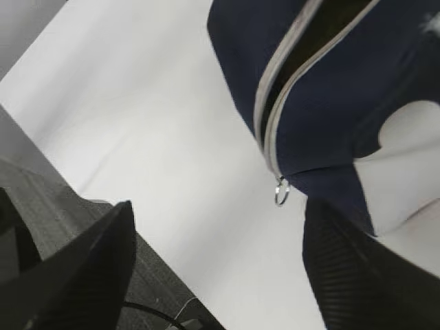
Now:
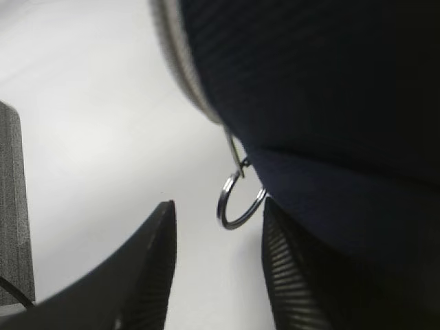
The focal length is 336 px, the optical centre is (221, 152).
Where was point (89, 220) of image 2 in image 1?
[195, 240]
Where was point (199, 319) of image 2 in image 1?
[280, 258]
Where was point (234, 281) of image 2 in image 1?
[289, 234]
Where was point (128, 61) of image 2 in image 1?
[167, 143]
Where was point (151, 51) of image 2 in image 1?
[180, 132]
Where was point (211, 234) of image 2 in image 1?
[267, 218]
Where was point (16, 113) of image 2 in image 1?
[106, 201]
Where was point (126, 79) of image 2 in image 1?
[172, 154]
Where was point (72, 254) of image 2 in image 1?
[196, 260]
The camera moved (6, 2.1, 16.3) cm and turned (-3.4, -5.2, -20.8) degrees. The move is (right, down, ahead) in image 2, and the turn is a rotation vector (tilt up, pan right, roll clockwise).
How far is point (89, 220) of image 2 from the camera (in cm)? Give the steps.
In image 1: (195, 240)
Lens distortion: small
With the camera's turn undone = (195, 240) rotated by (3.4, 5.2, 20.8) degrees = (200, 210)
Disparity in x = 200 - 89 = 111 px
Pixels from centre = 200 - 221 = -21 px
Depth = (focal length * move right - pixels from centre * move ahead) / disparity = (336 * 6 - (-21) * 16.3) / 111 = (2016 - (-342.3)) / 111 = 2358.3 / 111 = 21.2 cm
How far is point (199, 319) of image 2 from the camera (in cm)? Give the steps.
In image 1: (280, 258)
Lens distortion: small
With the camera's turn undone = (280, 258) rotated by (3.4, 5.2, 20.8) degrees = (272, 258)
Disparity in x = 272 - 199 = 73 px
Pixels from centre = 272 - 221 = 51 px
Depth = (focal length * move right - pixels from centre * move ahead) / disparity = (336 * 6 - 51 * 16.3) / 73 = (2016 - 831.3) / 73 = 1184.7 / 73 = 16.2 cm
